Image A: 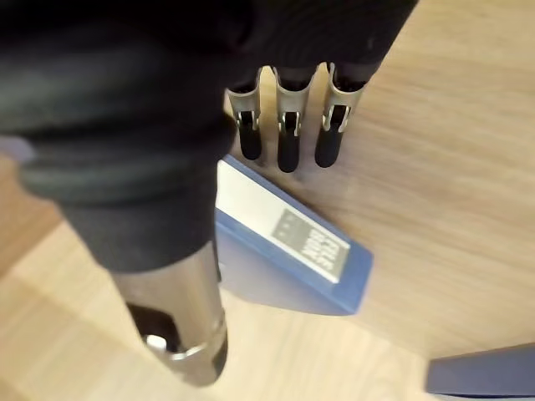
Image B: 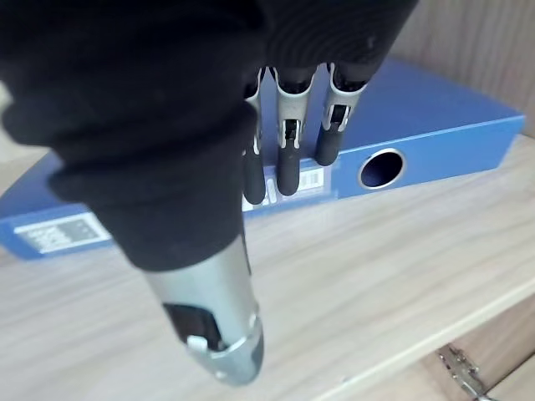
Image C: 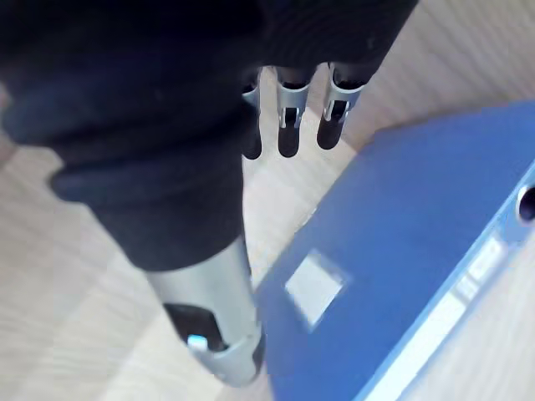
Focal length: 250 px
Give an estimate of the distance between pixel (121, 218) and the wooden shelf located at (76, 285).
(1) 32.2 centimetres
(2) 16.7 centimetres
(1)
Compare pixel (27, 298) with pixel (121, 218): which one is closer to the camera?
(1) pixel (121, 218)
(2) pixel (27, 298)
(1)
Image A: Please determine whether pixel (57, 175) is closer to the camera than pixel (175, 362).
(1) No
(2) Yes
(2)
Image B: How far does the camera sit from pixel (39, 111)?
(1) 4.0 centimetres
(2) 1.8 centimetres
(1)
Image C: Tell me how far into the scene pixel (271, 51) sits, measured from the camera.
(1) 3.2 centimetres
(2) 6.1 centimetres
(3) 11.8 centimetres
(2)
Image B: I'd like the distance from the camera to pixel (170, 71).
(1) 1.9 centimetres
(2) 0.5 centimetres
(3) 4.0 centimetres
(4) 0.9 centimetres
(3)
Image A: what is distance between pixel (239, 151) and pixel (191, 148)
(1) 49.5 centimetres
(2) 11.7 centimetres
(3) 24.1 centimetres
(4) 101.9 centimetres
(2)
